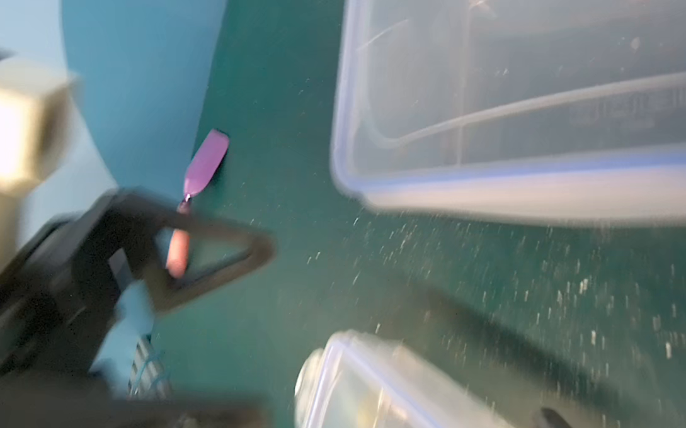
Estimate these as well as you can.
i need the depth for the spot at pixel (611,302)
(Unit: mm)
191 mm

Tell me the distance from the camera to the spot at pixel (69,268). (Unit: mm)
172 mm

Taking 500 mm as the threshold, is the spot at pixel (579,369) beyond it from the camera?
nope

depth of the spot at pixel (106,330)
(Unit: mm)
197 mm

